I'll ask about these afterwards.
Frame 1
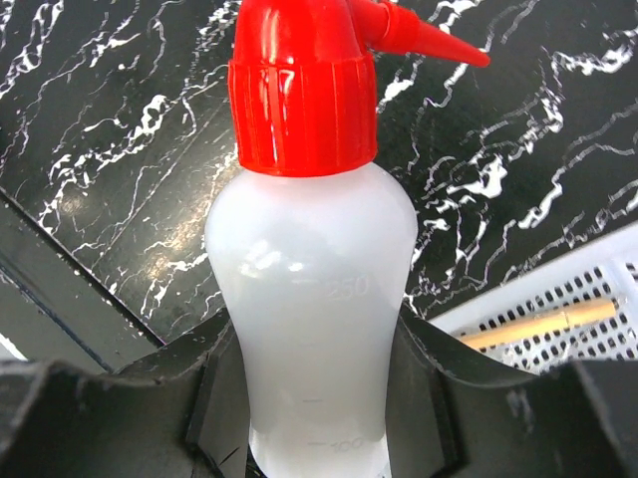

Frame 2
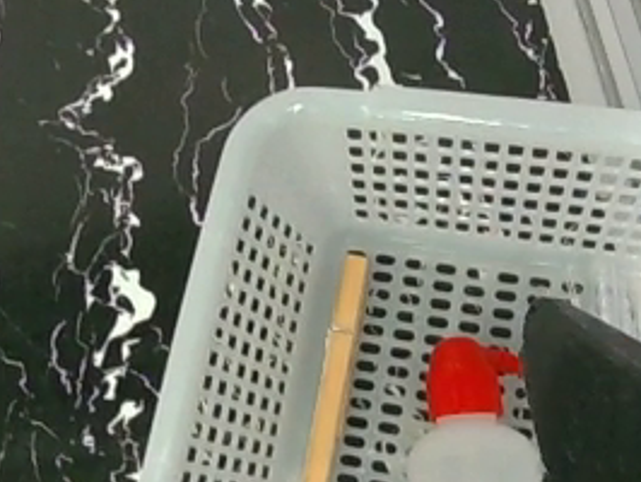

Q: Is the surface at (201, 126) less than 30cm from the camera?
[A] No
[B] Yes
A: A
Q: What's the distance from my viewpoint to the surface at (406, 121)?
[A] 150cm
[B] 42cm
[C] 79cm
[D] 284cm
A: B
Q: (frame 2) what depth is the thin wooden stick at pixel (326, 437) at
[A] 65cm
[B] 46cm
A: B
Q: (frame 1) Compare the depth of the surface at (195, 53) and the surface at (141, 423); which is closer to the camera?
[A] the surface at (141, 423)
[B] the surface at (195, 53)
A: A
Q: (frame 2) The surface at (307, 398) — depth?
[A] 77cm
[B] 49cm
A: B
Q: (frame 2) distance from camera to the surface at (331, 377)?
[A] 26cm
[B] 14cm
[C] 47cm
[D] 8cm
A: C
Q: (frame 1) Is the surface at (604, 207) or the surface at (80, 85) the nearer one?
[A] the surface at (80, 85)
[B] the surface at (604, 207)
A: B
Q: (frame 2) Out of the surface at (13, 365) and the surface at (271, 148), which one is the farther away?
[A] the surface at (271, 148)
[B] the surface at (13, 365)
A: B
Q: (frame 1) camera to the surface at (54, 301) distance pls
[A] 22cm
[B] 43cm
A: B
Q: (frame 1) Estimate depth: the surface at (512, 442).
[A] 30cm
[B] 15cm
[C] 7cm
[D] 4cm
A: C
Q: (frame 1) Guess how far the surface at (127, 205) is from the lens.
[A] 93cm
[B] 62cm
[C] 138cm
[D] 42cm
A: D
